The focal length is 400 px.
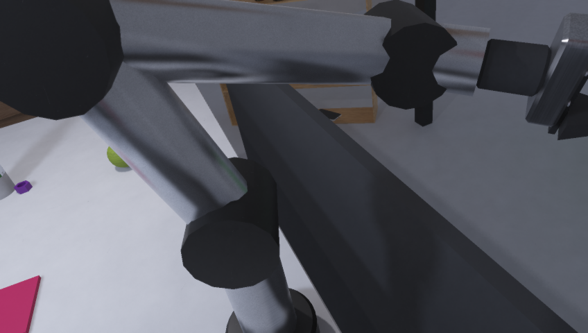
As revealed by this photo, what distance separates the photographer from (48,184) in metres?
0.819

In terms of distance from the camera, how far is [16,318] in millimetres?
534

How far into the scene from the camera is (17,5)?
0.651ft

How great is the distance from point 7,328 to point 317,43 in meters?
0.545

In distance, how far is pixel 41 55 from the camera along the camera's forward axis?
0.213 metres

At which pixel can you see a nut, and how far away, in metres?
(23, 186), 0.801 metres

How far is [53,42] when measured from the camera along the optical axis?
21.0 cm

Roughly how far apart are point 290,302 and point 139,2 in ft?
0.982

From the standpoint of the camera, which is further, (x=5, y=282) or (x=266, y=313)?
(x=5, y=282)

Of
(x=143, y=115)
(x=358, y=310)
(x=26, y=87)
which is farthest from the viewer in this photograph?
(x=358, y=310)

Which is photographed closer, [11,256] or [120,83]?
[120,83]

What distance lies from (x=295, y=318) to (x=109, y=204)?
0.462 meters

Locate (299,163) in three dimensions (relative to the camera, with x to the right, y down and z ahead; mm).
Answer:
(11, -6, 774)

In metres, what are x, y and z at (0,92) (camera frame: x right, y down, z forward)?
(-0.164, -0.041, 0.223)

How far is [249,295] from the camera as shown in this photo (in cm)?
35.6

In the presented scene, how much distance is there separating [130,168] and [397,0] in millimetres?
632

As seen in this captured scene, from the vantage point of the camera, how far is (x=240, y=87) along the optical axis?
42.33 inches

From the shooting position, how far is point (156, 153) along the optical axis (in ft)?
0.878
